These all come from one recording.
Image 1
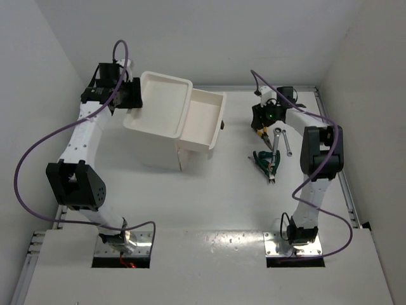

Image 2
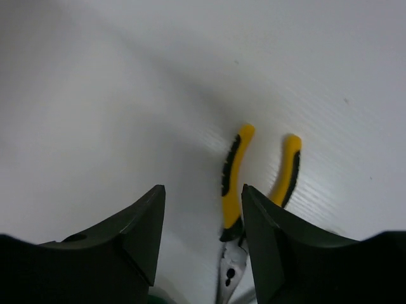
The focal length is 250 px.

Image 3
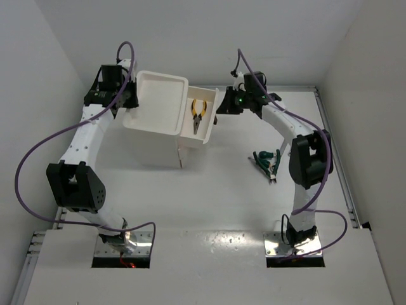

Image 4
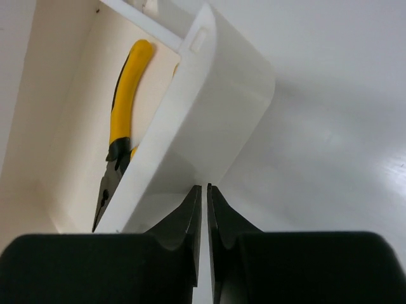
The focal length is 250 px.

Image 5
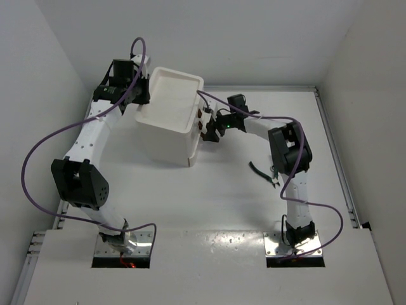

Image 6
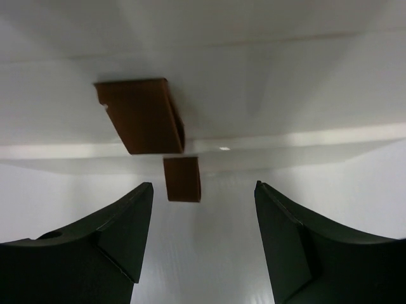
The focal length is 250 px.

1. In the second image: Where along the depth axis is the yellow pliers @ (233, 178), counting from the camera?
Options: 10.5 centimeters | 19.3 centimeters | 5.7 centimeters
19.3 centimeters
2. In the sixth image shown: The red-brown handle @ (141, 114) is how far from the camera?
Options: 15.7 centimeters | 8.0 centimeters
8.0 centimeters
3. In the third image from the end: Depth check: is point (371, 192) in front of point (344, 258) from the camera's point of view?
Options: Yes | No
No
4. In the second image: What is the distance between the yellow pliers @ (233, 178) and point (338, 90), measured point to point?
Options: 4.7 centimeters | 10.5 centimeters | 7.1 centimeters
10.5 centimeters
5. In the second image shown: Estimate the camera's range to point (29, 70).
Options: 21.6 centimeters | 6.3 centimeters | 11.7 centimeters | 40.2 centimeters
21.6 centimeters
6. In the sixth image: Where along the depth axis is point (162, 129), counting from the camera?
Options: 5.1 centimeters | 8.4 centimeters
8.4 centimeters
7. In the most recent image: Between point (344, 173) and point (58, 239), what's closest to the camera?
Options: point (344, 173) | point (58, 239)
point (58, 239)
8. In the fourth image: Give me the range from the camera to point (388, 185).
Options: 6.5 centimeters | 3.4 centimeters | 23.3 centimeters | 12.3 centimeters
23.3 centimeters
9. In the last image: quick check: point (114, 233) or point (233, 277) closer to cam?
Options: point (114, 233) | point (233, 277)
point (114, 233)
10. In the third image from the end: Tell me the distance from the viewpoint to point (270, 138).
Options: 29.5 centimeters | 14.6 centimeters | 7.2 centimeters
29.5 centimeters
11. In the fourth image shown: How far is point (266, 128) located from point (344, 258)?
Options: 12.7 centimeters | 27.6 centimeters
27.6 centimeters
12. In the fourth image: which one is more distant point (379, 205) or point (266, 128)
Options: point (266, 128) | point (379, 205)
point (266, 128)
